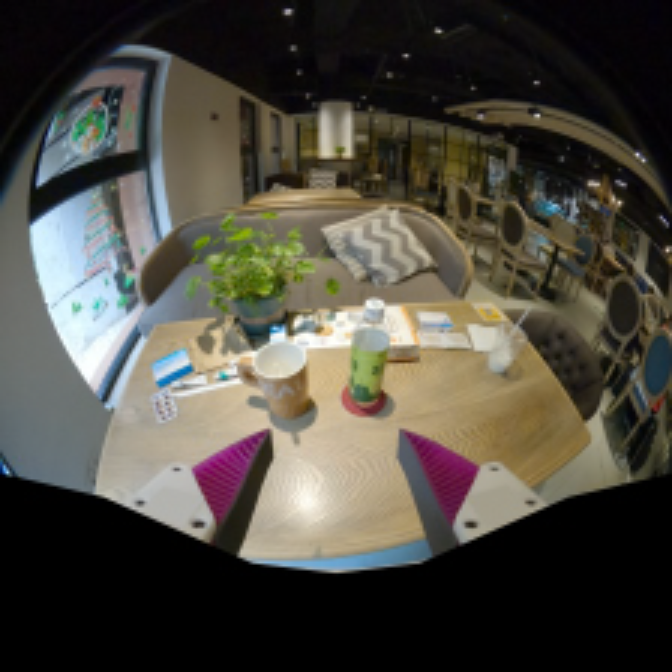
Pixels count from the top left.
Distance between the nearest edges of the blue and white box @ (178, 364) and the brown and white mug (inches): 7.0 in
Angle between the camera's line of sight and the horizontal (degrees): 39 deg
